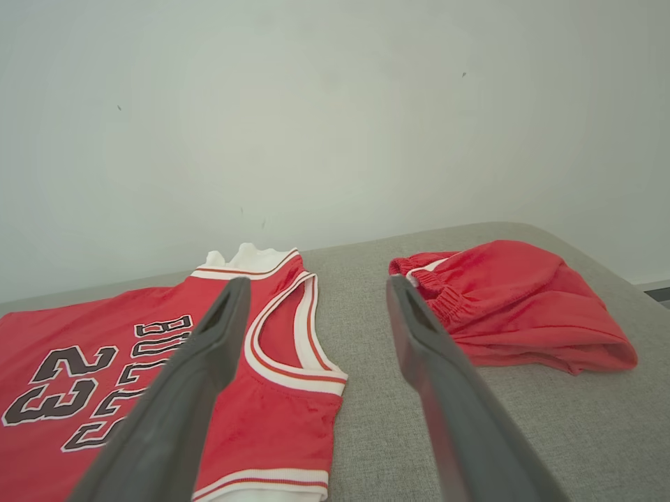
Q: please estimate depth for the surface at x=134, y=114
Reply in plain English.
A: About 54.0 cm.
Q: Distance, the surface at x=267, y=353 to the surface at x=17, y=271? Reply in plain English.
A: I get 67.8 cm.
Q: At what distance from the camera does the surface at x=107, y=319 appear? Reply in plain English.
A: 37.7 cm.
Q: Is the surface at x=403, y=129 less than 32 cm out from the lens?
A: No
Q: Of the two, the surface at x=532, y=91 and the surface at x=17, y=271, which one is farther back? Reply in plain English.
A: The surface at x=17, y=271.
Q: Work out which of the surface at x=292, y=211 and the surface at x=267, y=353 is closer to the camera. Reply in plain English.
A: Going with the surface at x=267, y=353.
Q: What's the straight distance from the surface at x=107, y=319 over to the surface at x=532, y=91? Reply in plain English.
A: I get 69.8 cm.
